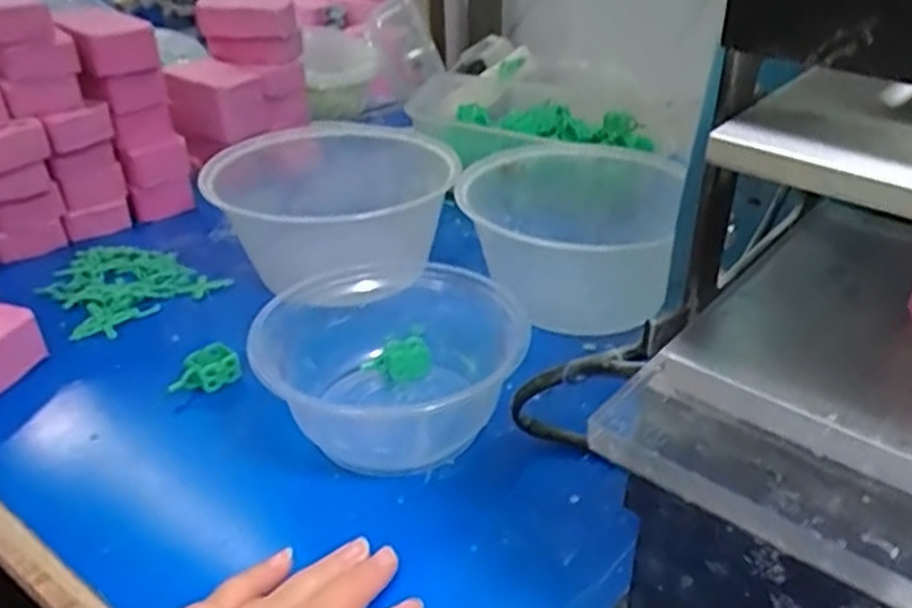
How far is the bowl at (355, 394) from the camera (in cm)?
42.3
